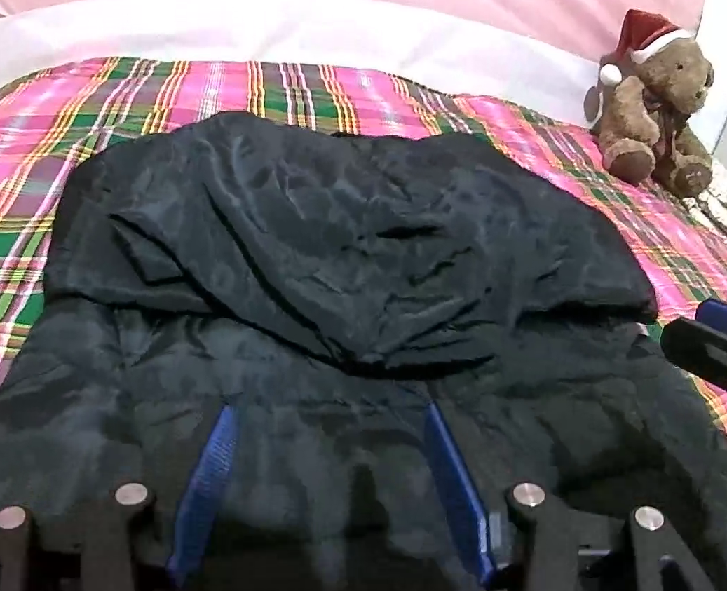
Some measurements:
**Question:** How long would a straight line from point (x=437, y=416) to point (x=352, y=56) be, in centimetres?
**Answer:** 83 cm

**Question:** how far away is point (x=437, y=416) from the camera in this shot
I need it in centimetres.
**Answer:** 10 cm

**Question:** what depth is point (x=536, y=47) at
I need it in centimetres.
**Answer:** 80 cm

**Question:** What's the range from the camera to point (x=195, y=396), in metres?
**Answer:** 0.18 m

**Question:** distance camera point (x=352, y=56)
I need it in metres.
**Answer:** 0.76 m

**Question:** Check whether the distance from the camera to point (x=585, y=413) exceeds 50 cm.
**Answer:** no

